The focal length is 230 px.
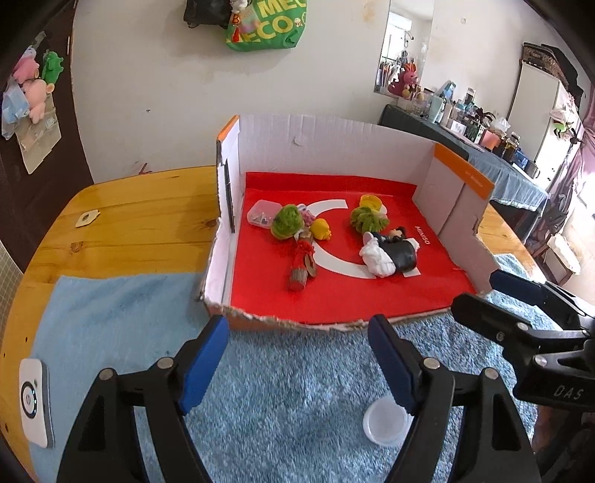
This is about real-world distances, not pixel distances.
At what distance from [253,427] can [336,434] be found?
5.8 centimetres

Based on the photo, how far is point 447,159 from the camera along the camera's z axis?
0.789 ft

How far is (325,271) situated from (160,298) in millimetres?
158

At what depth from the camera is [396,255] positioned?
0.21 meters

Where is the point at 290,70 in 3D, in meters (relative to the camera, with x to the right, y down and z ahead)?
(-0.040, -0.931, 0.849)

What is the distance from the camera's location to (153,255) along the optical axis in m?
0.22

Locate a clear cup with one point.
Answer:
(387, 422)

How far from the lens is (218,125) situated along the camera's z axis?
1.01 metres

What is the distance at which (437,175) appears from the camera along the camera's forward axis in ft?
0.89

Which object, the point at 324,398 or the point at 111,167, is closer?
the point at 324,398

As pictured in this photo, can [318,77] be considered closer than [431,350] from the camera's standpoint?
No

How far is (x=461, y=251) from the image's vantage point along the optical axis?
0.764ft

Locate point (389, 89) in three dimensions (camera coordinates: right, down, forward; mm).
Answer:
(529, -972, 974)

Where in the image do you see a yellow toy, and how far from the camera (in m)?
(322, 229), 0.236 m

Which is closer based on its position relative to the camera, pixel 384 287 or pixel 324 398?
pixel 324 398

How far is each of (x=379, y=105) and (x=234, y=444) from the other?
1.47 m

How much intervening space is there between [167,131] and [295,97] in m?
0.71

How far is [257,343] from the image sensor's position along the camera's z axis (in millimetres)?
166

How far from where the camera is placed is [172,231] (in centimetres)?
24.7
